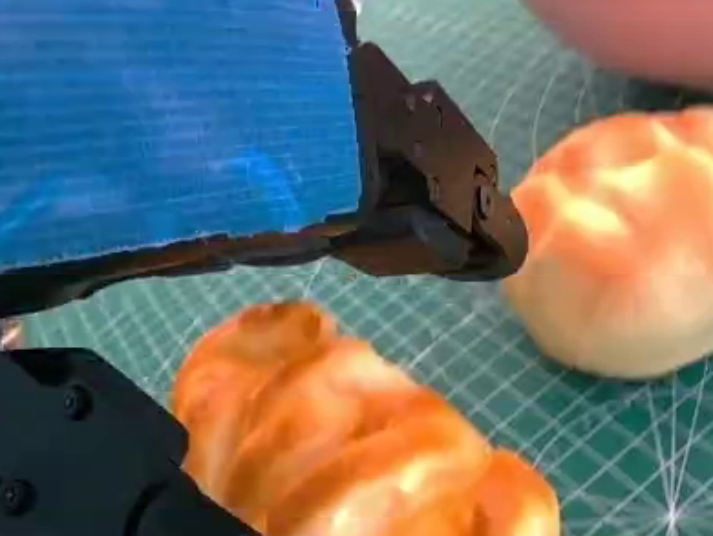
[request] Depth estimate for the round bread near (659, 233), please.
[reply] 168 millimetres
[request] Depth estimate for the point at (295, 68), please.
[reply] 74 millimetres
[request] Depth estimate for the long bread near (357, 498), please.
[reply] 130 millimetres
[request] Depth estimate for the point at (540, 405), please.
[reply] 195 millimetres
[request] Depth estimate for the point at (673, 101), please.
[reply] 271 millimetres
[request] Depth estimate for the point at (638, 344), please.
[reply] 174 millimetres
